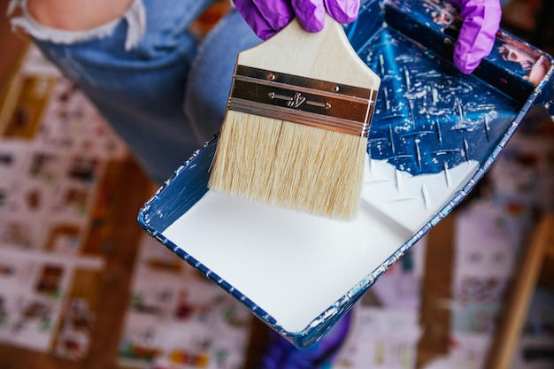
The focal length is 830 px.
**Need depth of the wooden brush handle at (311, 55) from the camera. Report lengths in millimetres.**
It's about 596 millimetres away.

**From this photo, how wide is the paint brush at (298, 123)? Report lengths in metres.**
0.101 metres wide.

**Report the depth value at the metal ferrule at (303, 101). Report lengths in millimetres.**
The depth is 593 millimetres.

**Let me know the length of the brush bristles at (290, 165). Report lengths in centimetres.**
10.6 centimetres or so.

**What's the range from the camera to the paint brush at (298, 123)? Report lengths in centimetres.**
About 59.6 centimetres.

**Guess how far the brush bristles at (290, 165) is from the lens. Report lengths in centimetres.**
That's 60.3 centimetres.

